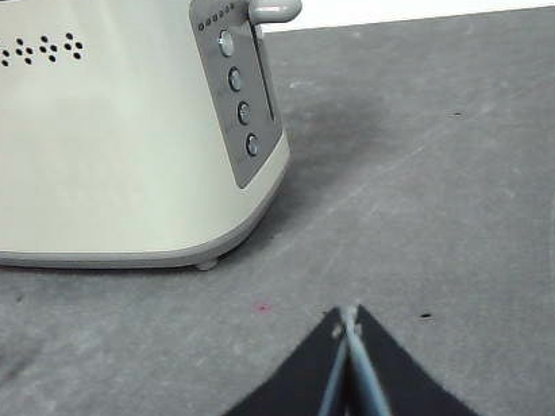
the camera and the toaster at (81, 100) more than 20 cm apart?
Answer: yes
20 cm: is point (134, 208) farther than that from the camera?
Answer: yes
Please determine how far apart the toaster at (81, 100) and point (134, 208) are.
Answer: Roughly 6.5 cm.
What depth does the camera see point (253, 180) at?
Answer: Around 37.7 cm.
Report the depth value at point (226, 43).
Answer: Point (226, 43) sits about 34.3 cm away.
